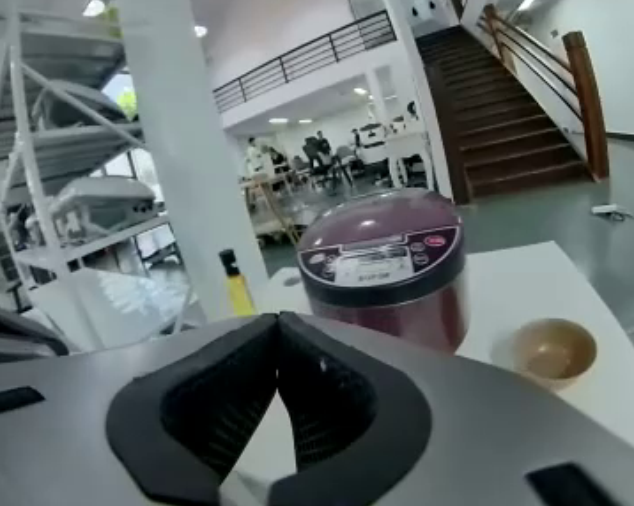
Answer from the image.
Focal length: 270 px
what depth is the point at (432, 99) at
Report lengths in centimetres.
Measured from the camera, the point at (432, 99) is 203.8 cm away.
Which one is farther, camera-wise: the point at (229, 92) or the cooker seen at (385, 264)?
Comparing the cooker seen at (385, 264) and the point at (229, 92), the more distant object is the point at (229, 92).
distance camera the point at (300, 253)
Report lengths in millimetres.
The distance from the camera to the point at (300, 253) is 397 mm.
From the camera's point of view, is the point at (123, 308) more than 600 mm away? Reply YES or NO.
YES
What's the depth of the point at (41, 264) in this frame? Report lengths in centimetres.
The distance between the lens and the point at (41, 264) is 72.6 cm.
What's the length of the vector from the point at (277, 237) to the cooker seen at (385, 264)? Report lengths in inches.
A straight line from the point at (277, 237) to the cooker seen at (385, 264) would be 96.8 in long.
